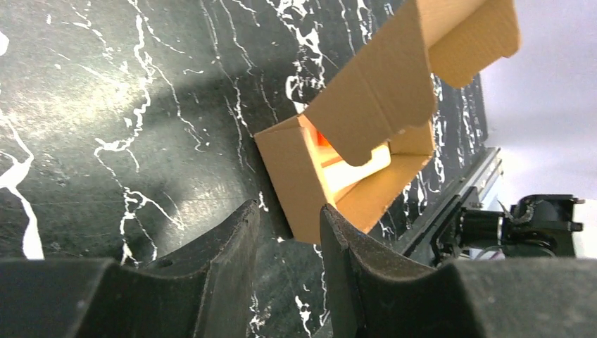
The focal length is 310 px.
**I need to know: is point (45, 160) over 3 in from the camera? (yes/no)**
Yes.

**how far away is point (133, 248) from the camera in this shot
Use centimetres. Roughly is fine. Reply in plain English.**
Along the camera's viewing axis, point (133, 248) is 17 cm out.

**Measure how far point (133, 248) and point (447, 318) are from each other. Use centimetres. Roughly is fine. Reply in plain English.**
The 3D distance between point (133, 248) and point (447, 318) comes to 17 cm.

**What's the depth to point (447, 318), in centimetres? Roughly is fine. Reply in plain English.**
Point (447, 318) lies at roughly 3 cm from the camera.

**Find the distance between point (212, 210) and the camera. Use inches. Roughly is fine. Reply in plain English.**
The depth of point (212, 210) is 8 in.

